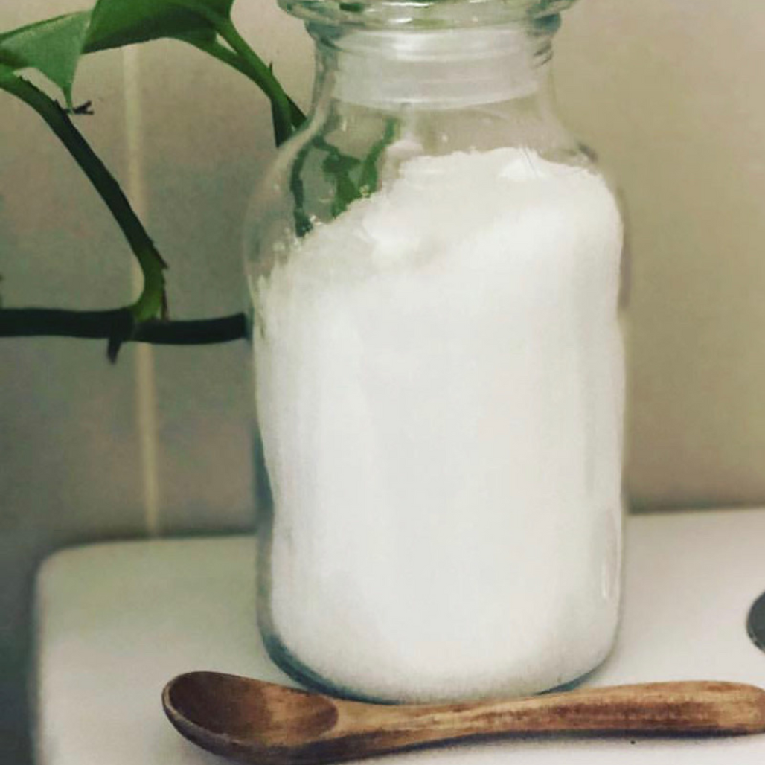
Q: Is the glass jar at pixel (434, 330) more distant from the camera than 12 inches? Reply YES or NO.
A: YES.
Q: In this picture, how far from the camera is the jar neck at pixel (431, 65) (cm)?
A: About 41.7 centimetres from the camera.
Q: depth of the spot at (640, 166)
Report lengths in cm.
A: 51.5 centimetres or so.
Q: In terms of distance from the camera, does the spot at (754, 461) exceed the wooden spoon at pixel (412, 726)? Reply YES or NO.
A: YES.
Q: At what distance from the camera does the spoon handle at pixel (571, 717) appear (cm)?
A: It's roughly 42.2 centimetres from the lens.
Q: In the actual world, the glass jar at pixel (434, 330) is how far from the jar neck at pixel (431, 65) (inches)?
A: That's roughly 2.1 inches.
